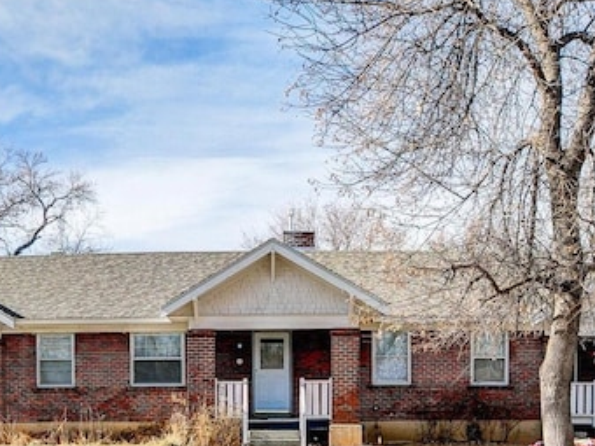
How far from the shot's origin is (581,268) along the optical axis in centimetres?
1074

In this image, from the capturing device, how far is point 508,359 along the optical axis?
20.4m

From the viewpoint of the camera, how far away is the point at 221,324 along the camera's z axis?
19.2m

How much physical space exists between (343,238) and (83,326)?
25020 millimetres

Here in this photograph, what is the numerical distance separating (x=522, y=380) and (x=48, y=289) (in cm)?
1270

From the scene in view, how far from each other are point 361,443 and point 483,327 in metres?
8.02

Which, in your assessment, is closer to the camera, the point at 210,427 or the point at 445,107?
the point at 445,107

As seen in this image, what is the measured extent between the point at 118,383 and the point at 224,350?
9.27 feet

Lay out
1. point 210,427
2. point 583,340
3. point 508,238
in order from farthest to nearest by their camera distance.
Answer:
point 583,340 > point 210,427 > point 508,238

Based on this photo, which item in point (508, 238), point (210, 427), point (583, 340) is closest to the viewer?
point (508, 238)

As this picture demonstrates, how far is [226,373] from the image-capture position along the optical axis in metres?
20.6

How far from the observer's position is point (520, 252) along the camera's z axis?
10.8 m

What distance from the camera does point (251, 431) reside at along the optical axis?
18.3m

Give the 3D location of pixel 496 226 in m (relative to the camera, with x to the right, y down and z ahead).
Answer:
(2.65, 0.06, 11.10)

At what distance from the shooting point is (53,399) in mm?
19945

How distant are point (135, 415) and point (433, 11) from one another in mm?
12866

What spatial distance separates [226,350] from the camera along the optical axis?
67.9 feet

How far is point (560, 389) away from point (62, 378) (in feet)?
43.0

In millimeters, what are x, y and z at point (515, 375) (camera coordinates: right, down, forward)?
(5430, 3813, 20404)

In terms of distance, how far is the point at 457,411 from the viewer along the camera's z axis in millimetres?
20017

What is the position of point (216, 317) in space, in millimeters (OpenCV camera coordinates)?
(-1944, 2258, 19255)

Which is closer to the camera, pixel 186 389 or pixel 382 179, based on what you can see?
pixel 382 179

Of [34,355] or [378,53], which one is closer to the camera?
[378,53]
